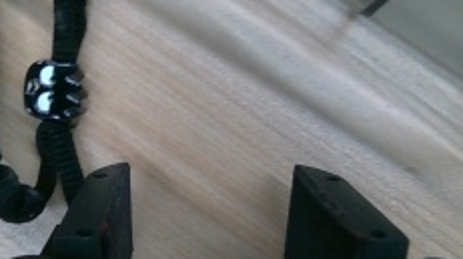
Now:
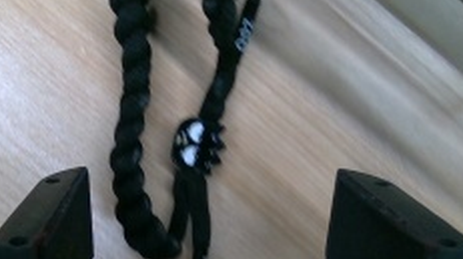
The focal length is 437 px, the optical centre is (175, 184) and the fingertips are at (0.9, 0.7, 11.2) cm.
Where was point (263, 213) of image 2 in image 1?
[138, 166]
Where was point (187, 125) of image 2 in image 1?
[37, 70]
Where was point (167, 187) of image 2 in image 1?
[28, 147]
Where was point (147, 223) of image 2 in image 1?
out of view
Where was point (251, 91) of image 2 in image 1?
[107, 34]
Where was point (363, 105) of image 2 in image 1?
[227, 37]
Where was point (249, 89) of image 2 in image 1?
[104, 32]
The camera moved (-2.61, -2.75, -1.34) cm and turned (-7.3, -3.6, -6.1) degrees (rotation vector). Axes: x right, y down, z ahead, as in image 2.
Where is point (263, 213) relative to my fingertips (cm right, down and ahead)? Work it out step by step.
In image 1: (138, 166)
Lens distortion: small
Without the rotation = (138, 166) rotated by (7.3, 3.6, 6.1) degrees = (170, 107)
Parallax in y = 107 − 213 = -106 px
Pixels from centre = 107 − 184 = -77 px
Depth = (focal length × move down − pixels from centre × move ahead) ÷ parallax = (437 × (-2.75) − (-77) × (-1.34)) ÷ (-106) = (-1201.75 − 103.18) ÷ (-106) = -1304.93 ÷ (-106) = 12.3 cm
Right of the camera = (x − centre x) × depth ÷ focal length = (263 − 175) × 12.3 ÷ 437 = 2.5 cm
Down from the camera = (y − centre y) × depth ÷ focal length = (213 − 184) × 12.3 ÷ 437 = 0.8 cm
Offset = (right, down, depth) − fingertips = (2.5, 0.8, 12.3) − (0.9, 0.7, 11.2) = (1.6, 0.1, 1.1) cm
Would the fingertips close on that exact spot? maybe
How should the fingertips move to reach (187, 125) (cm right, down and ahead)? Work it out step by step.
In image 1: (37, 70)
Lens distortion: small
Without the rotation = (37, 70) rotated by (7.3, 3.6, 6.1) degrees = (77, -2)
Parallax in y = -2 − 125 = -127 px
Pixels from centre = -2 − 184 = -186 px
Depth = (focal length × move down − pixels from centre × move ahead) ÷ parallax = (437 × (-2.75) − (-186) × (-1.34)) ÷ (-127) = (-1201.75 − 249.24) ÷ (-127) = -1450.99 ÷ (-127) = 11.4 cm
Right of the camera = (x − centre x) × depth ÷ focal length = (187 − 175) × 11.4 ÷ 437 = 0.3 cm
Down from the camera = (y − centre y) × depth ÷ focal length = (125 − 184) × 11.4 ÷ 437 = -1.5 cm
Offset = (right, down, depth) − fingertips = (0.3, -1.5, 11.4) − (0.9, 0.7, 11.2) = (-0.6, -2.2, 0.2) cm
Would the fingertips close on that exact spot? no
